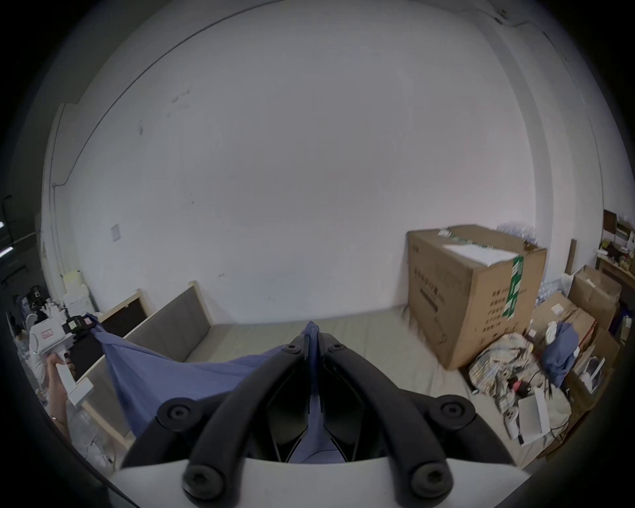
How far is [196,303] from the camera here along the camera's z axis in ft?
4.186

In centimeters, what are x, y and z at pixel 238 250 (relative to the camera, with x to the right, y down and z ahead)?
(-50.7, -2.3, 114.5)

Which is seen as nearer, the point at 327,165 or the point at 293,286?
the point at 327,165

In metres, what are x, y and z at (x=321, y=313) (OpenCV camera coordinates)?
(0.025, 0.403, 1.243)

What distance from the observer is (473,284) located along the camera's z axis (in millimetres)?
486

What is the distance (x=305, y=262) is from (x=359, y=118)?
91.6 centimetres

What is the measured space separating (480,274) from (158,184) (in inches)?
75.61

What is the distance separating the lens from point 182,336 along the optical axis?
1033 mm

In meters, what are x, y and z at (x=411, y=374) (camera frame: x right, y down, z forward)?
(0.407, 0.517, 0.639)

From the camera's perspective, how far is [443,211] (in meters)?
1.011

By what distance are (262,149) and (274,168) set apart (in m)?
0.138

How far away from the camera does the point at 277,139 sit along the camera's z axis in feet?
3.066

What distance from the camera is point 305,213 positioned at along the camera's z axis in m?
1.063

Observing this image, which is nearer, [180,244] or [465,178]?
[465,178]

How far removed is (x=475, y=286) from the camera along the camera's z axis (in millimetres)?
486

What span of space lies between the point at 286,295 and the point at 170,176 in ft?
3.953

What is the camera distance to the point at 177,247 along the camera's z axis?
1.154 meters

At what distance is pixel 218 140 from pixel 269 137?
34.7cm

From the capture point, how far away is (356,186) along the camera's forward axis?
3.285ft

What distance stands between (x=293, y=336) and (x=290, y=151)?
1.080m

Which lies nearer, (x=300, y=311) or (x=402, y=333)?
(x=402, y=333)
